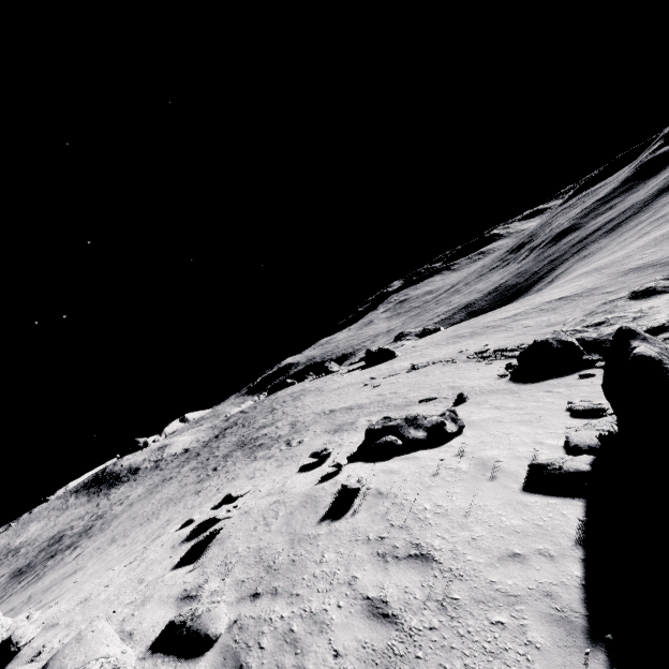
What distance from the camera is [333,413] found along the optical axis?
25.0 metres

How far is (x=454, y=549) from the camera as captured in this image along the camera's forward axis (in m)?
5.48

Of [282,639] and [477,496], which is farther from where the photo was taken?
[477,496]

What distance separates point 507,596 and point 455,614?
2.38 ft

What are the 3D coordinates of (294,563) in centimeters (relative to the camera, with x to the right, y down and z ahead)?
(-73, 418, 627)

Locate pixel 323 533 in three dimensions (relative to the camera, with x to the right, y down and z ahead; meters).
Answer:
(-0.22, 3.96, 6.83)

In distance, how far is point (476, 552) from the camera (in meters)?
5.29

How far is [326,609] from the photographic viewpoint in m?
5.00

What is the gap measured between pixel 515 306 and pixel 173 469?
57514 mm

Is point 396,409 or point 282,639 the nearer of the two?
point 282,639

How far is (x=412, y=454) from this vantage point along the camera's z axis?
32.7ft

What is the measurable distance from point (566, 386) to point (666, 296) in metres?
18.4

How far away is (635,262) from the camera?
4733 cm

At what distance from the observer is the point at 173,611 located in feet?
19.8

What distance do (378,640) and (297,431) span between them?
19707 millimetres

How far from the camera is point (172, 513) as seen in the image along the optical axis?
17562 millimetres

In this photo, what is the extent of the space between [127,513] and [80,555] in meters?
8.68

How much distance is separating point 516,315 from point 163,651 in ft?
168

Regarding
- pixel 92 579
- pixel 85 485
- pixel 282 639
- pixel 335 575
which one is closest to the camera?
pixel 282 639

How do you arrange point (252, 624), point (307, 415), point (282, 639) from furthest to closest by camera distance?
point (307, 415), point (252, 624), point (282, 639)

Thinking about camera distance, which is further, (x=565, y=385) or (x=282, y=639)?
(x=565, y=385)

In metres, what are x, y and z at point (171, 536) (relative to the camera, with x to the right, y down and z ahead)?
(-4.78, 5.93, 10.12)

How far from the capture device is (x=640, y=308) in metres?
24.7
